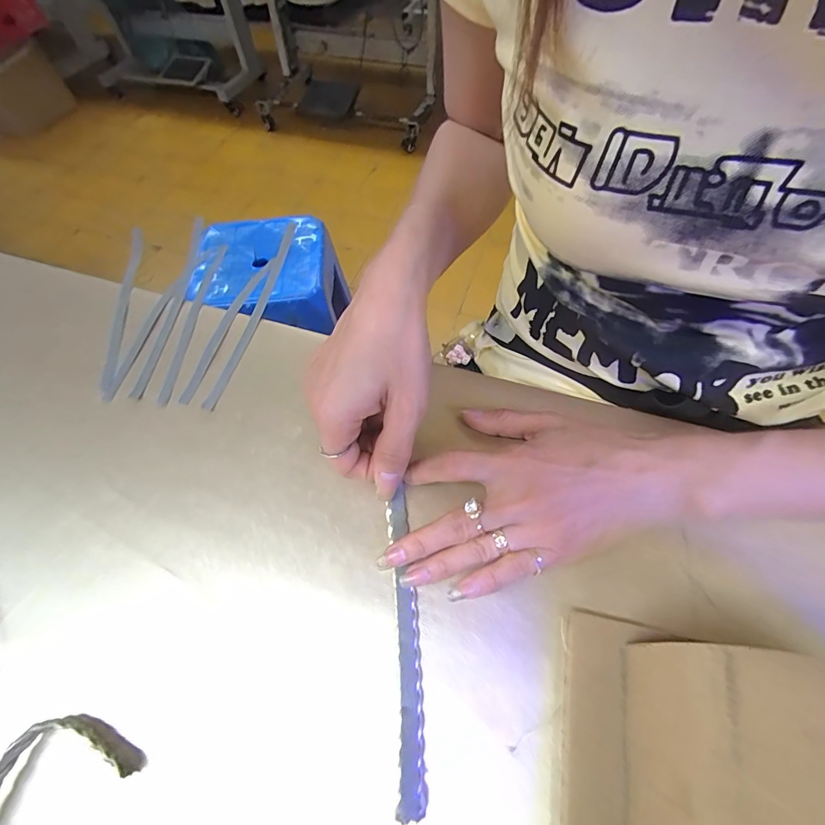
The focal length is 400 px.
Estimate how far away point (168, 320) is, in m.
0.343
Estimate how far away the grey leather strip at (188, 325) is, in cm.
33.5
